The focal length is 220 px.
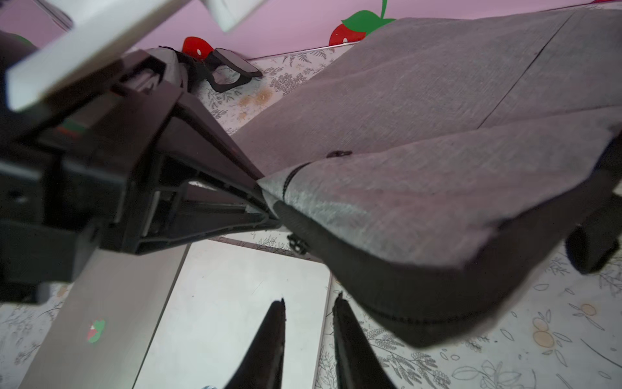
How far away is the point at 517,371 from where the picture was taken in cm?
17.7

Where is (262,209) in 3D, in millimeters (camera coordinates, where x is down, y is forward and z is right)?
(10, 129, -26)

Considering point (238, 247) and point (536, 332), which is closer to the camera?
point (536, 332)

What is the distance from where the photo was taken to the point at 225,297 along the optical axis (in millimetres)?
271

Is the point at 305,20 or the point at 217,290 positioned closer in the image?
the point at 217,290

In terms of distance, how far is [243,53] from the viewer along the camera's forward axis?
527 mm

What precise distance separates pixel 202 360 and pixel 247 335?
59 millimetres

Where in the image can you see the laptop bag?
[421,100]

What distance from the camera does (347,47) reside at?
0.411 m

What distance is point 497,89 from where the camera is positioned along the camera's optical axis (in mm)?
193

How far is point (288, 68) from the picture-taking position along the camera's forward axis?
0.446 m

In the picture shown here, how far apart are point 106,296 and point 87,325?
4.0 cm

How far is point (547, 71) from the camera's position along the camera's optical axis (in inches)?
7.43

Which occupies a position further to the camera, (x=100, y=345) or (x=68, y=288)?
(x=68, y=288)

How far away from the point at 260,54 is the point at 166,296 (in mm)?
494

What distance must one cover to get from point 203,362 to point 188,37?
2.075 ft

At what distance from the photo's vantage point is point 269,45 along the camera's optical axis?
0.492 meters

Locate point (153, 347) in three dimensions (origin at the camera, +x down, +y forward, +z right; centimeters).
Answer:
(18.3, 27.2, -19.2)
